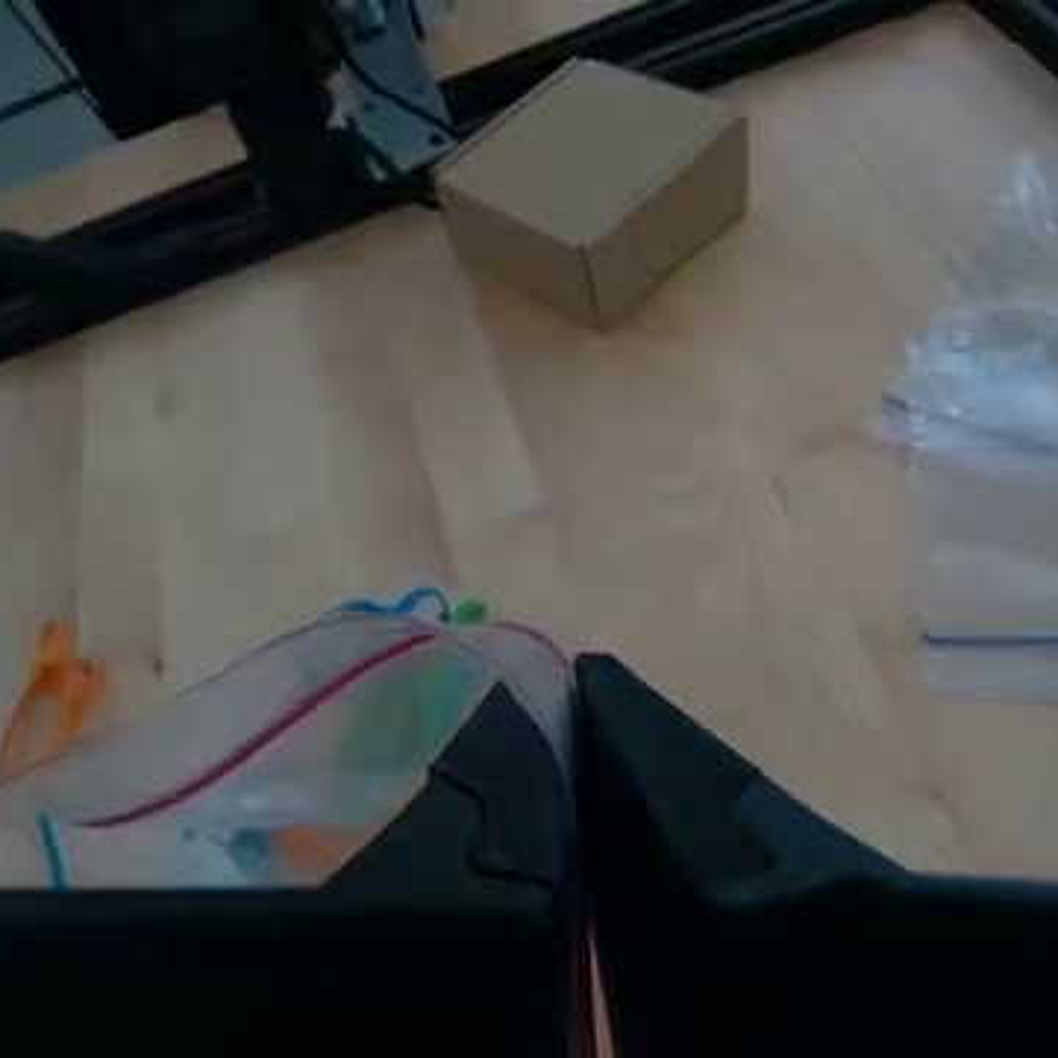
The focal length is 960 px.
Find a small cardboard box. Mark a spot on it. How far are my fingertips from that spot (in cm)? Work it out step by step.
Where the fingertips would meet: at (559, 694), depth ≈ 10.9 cm
Small cardboard box: at (592, 186), depth ≈ 42.2 cm
Forward = object depth - fingertip depth = 42.2 - 10.9 = 31.3 cm
Right of the fingertips ≈ 4.5 cm
Down from the fingertips ≈ -17.2 cm
Straight-line distance = sqrt(forward^2 + right^2 + down^2) = sqrt(31.3^2 + 4.5^2 + (-17.2)^2) = 36.0 cm
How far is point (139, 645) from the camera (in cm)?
41.5
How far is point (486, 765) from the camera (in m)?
0.075
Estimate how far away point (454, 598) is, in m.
0.385
